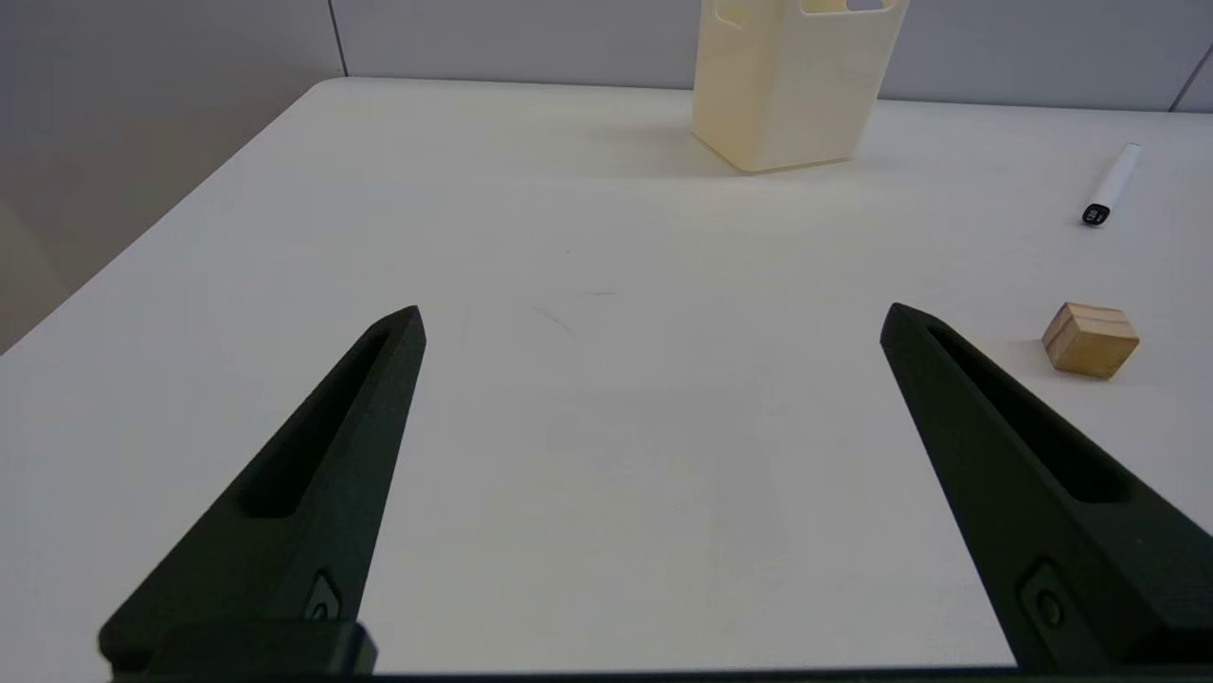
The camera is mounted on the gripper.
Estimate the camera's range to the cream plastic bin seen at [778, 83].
about 406 mm
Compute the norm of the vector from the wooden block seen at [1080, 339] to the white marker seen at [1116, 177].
about 240 mm
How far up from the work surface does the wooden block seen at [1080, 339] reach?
about 25 mm
